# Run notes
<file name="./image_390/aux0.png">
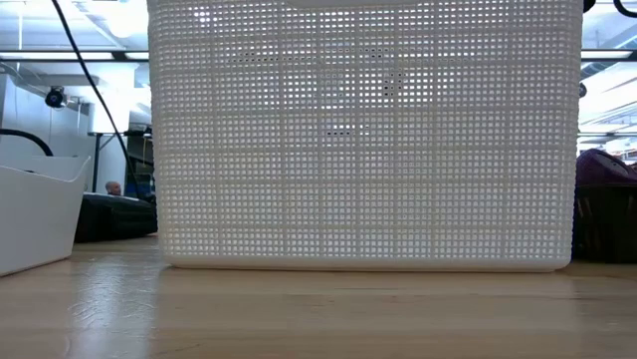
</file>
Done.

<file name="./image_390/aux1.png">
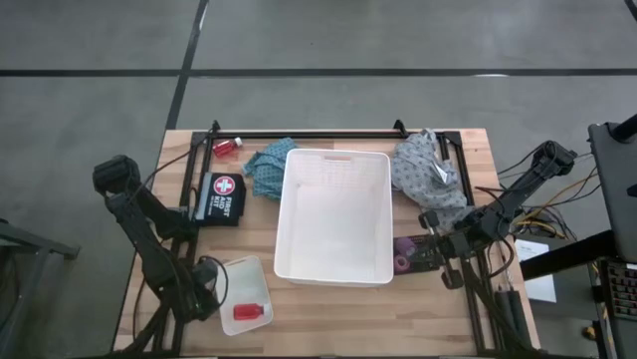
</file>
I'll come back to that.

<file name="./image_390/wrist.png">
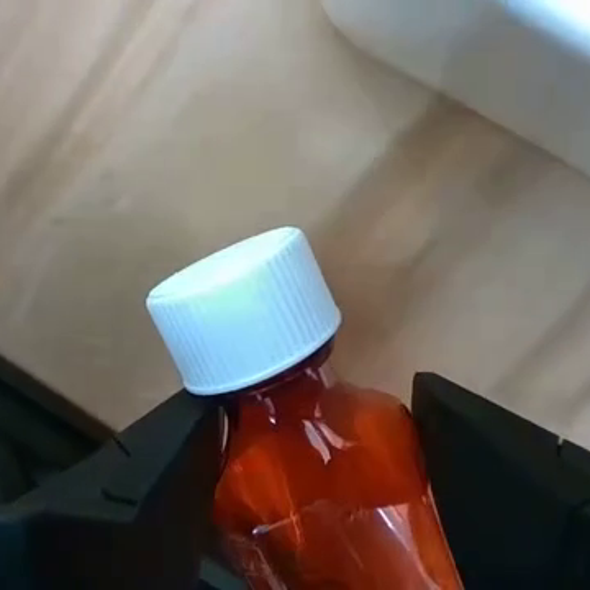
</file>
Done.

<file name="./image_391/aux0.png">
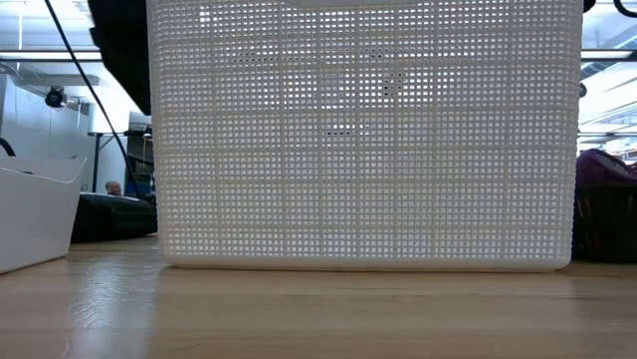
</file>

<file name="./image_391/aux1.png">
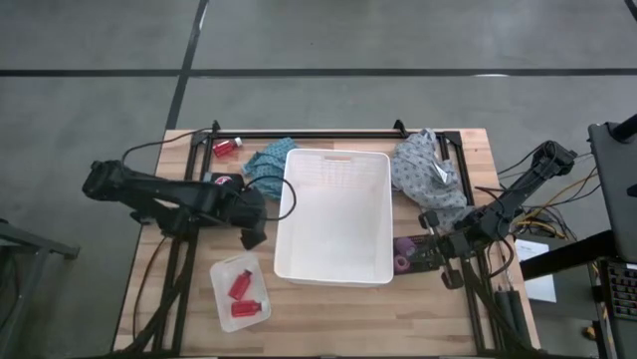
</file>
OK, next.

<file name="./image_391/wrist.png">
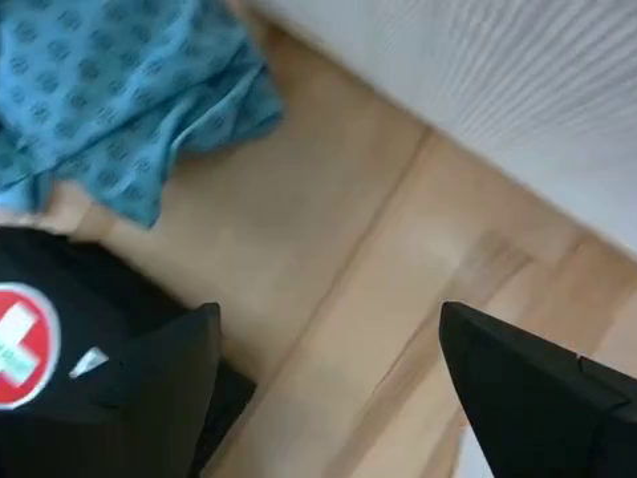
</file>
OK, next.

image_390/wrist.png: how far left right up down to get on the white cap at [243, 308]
I'd say 1.5 cm left and 2.5 cm up.
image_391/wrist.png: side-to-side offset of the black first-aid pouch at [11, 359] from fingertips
Something like 16.3 cm left.
